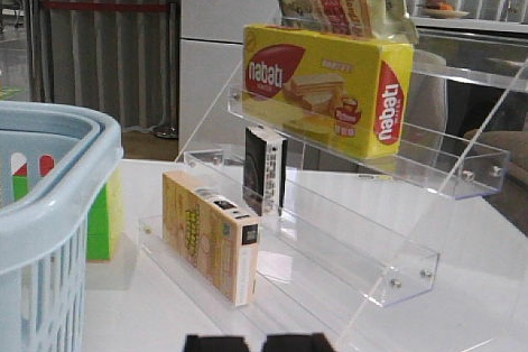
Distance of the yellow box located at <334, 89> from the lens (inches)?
The depth is 18.6 inches.
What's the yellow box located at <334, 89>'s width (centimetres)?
It's about 9.2 centimetres across.
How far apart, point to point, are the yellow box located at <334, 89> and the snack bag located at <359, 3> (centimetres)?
Approximately 7.9 centimetres.
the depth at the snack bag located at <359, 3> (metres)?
It's about 0.482 metres away.
